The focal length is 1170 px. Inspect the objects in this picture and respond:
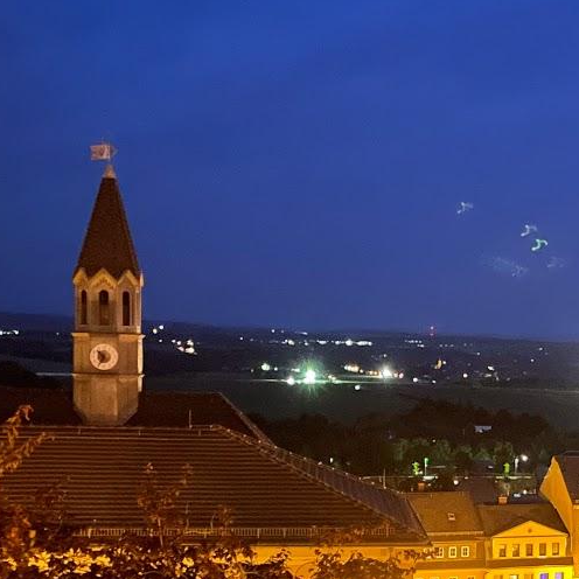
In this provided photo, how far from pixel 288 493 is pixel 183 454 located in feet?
7.09

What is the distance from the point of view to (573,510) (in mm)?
59044

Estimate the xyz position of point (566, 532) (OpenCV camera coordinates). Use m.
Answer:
(14.22, 12.47, 58.43)

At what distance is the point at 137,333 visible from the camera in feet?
146

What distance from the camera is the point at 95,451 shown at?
863 inches

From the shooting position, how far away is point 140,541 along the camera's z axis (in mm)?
9100

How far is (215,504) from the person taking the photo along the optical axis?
68.2 feet

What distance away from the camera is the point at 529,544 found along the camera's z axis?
5710cm

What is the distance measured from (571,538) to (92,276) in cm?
2929

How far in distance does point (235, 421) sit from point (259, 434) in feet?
3.52

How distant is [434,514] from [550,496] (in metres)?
8.31

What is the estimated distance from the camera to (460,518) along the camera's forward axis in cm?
5636

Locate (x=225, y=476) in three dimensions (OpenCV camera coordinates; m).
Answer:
(-1.19, 3.53, 22.03)

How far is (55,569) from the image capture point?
338 inches

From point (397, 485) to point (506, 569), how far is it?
33.3 ft

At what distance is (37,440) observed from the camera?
30.9 ft

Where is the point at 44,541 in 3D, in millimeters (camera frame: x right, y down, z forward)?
(-1786, 1851, 8656)

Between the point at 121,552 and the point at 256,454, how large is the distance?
46.8ft
